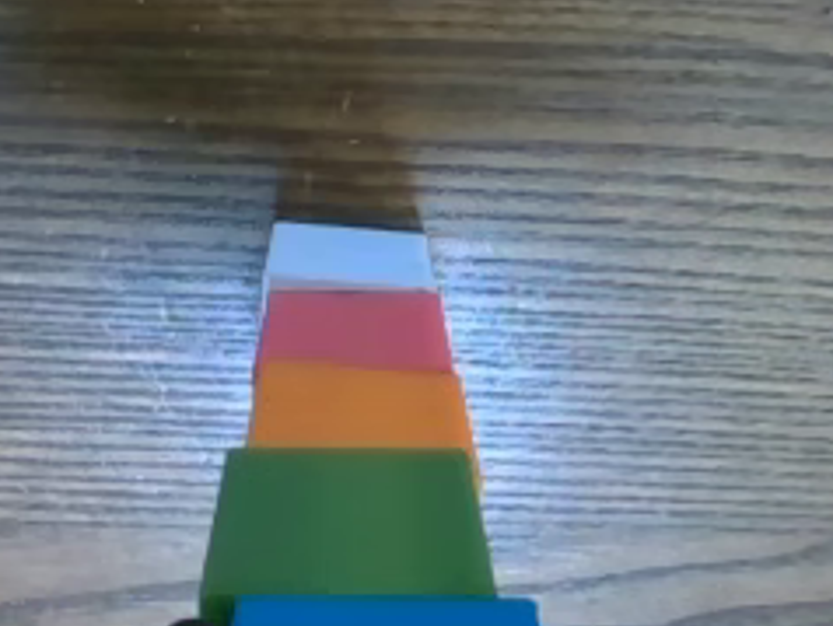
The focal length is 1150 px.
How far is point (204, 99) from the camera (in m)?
0.185
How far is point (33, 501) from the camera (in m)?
0.211
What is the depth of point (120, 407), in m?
0.204
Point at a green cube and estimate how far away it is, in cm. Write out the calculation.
Location: (348, 522)
Endpoints: (210, 541), (478, 510)
Apparent span = sqrt((478 - 210)^2 + (541 - 510)^2) = 270 px
Real span: about 2.6 cm
Distance from the camera = focal length * real span / apparent span = 1150 * 2.6 / 270 = 11.1 cm
